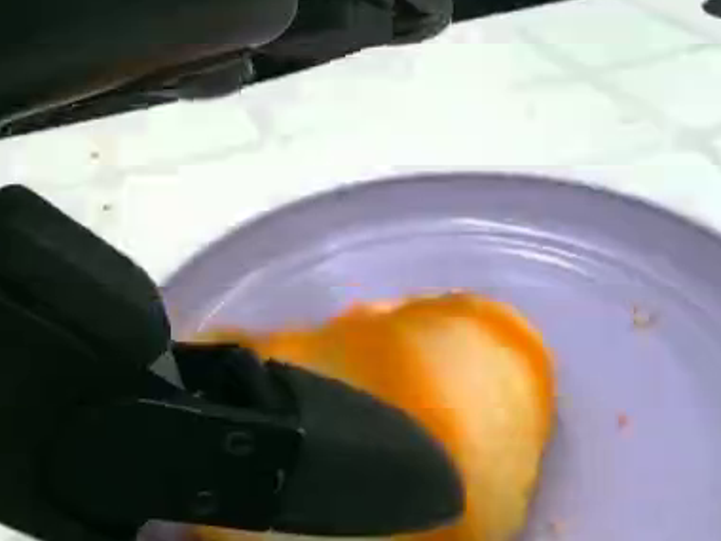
is the spot at <306, 268> more distant from the lens than the spot at <518, 519>
(yes/no)
Answer: yes
Please tell me the depth of the spot at <156, 177> as seen from the camera. Give it in inches. Roughly is fine.
Answer: 15
Which one is deeper in the image, the spot at <583, 397> or the spot at <456, 82>?
Answer: spot at <456, 82>
Which one's nearer, the spot at <183, 202> or the spot at <302, 240>?
Answer: spot at <302, 240>
Between the spot at <518, 519> and the spot at <156, 177>, how far is it, in inches? Roughly is fine.
Answer: 11
